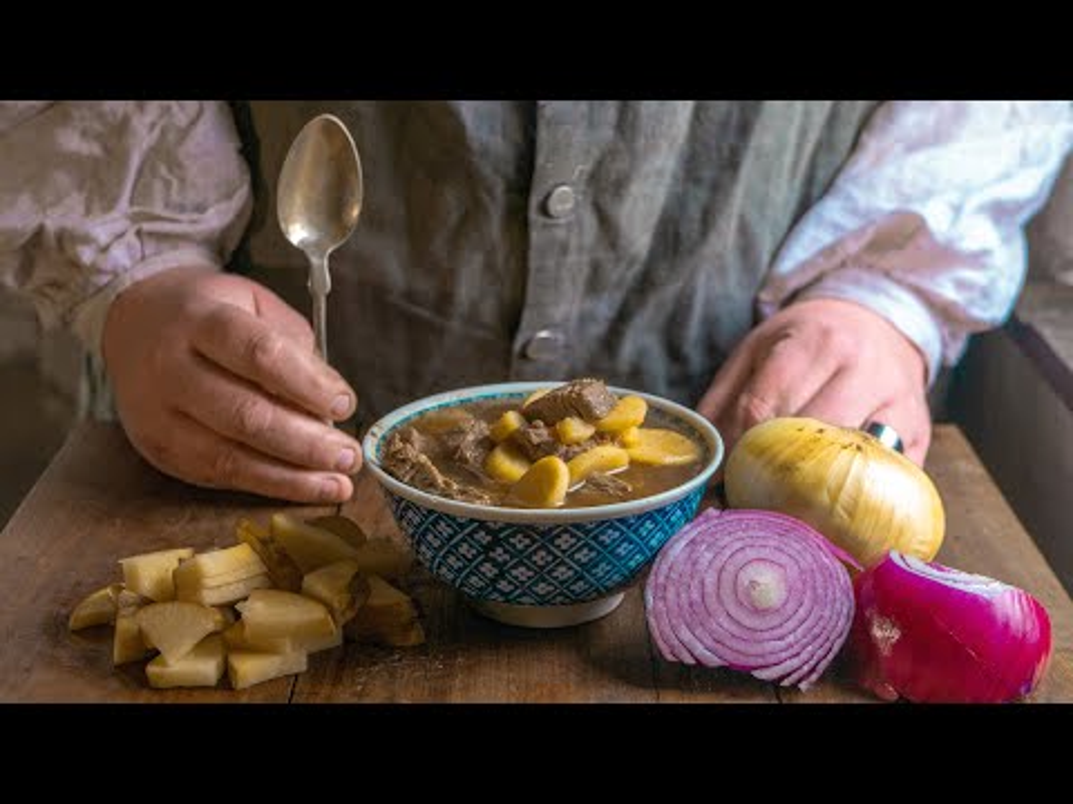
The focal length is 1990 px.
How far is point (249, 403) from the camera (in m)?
0.950
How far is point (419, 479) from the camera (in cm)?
83.6
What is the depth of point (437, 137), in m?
1.046
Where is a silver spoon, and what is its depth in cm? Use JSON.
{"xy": [320, 204], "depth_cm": 95.7}
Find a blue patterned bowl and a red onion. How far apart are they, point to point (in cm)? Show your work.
Blue patterned bowl: at (542, 539), depth: about 81.0 cm
Red onion: at (752, 597), depth: about 82.5 cm
Gap across the image: about 9.1 cm
Depth gap = 82.5 - 81.0 = 1.5 cm
Straight-line distance = sqrt(gap across the image^2 + depth gap^2) = sqrt(9.1^2 + 1.5^2) = 9.2 cm
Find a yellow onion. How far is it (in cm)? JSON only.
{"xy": [839, 487], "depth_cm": 88.4}
